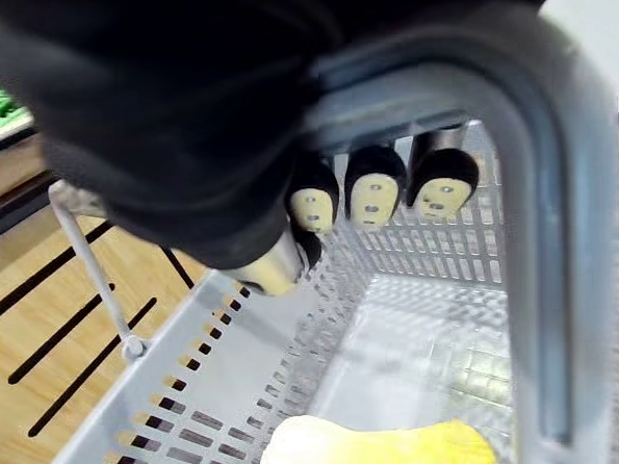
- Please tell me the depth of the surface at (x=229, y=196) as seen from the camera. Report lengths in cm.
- 6.5 cm
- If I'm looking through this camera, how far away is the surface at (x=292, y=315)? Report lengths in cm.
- 30.9 cm
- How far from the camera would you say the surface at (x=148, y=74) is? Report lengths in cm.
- 4.9 cm
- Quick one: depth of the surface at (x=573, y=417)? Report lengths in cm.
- 6.0 cm
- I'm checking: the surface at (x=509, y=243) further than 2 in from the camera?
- Yes
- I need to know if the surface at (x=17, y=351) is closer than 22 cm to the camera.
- No
